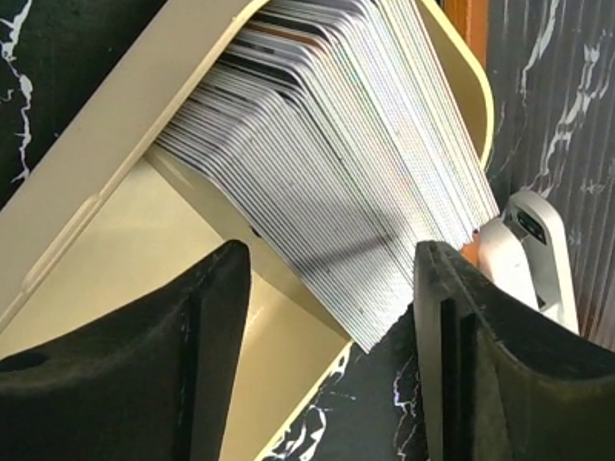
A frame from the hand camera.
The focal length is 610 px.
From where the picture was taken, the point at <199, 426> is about 108 mm away.
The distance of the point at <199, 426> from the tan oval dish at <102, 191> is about 50 mm.
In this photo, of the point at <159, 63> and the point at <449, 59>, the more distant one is the point at <449, 59>.
